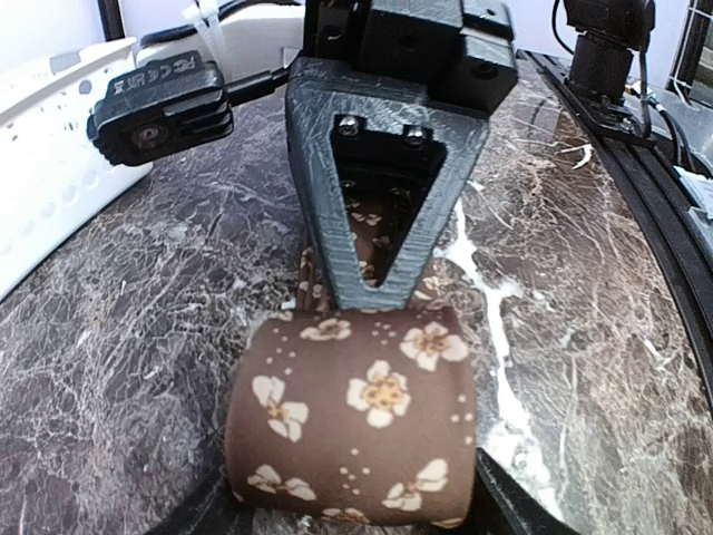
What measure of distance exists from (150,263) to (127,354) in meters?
0.049

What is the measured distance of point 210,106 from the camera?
117 millimetres

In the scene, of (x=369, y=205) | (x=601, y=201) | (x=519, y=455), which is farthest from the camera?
(x=601, y=201)

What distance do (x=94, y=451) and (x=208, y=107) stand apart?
12.3 centimetres

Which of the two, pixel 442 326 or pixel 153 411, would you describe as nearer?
pixel 442 326

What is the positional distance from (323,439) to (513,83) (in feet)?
0.348

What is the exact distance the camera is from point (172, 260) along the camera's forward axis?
0.160m

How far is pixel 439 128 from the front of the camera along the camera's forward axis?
0.110 m

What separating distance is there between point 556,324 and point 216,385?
126mm

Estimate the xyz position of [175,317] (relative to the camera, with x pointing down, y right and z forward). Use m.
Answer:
(0.019, -0.066, 0.138)

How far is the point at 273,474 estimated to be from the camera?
0.206 ft

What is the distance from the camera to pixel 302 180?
0.111m

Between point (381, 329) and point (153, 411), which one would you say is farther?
point (153, 411)

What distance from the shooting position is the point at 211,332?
0.133m

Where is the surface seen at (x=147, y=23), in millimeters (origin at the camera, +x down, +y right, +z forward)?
(-466, -379, 555)

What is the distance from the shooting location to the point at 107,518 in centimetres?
8.2

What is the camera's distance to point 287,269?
0.155m
